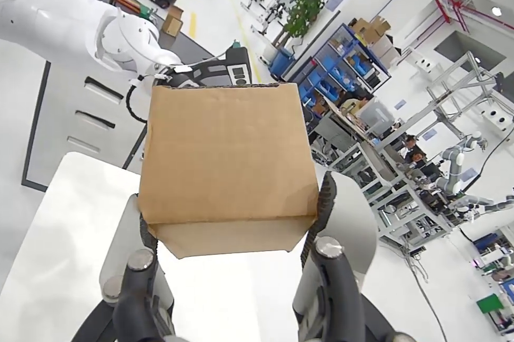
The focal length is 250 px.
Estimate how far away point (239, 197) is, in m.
0.114
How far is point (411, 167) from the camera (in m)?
4.076
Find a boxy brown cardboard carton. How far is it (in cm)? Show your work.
Pixel: (227, 180)
Endpoints: (141, 172), (314, 169)
Span in the image = sqrt((314 - 141)**2 + (172 - 169)**2) = 173 px
Actual span ~ 8.0 cm
Depth = focal length * actual span / span in the image = 250 * 8.0 / 173 = 11.6 cm
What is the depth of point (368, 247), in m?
0.094
